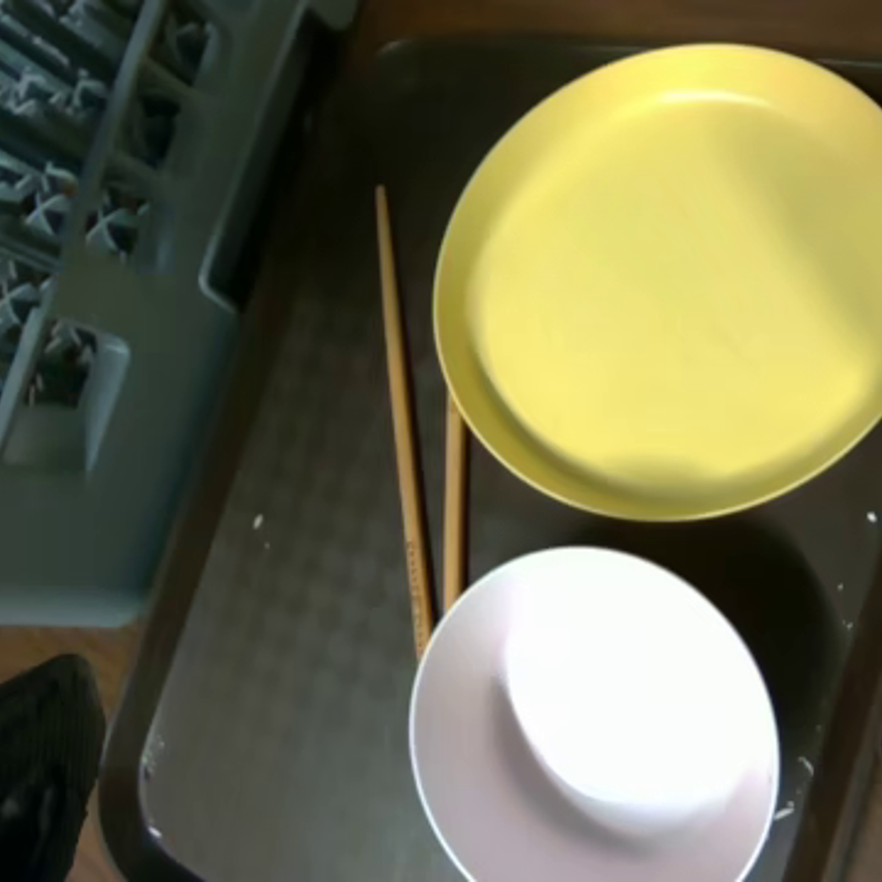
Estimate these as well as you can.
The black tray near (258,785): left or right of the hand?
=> left
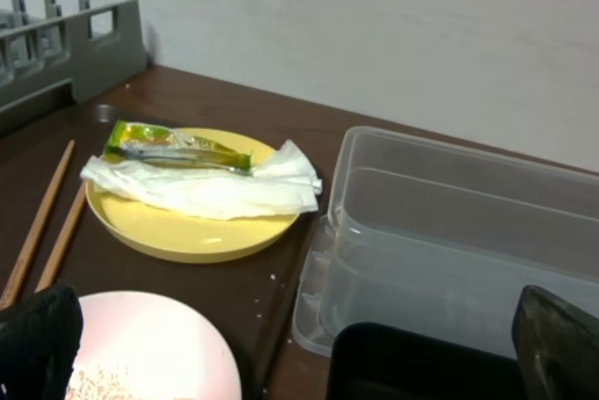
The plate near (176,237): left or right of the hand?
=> left
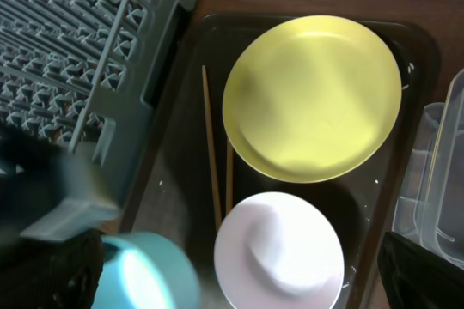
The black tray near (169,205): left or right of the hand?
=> left
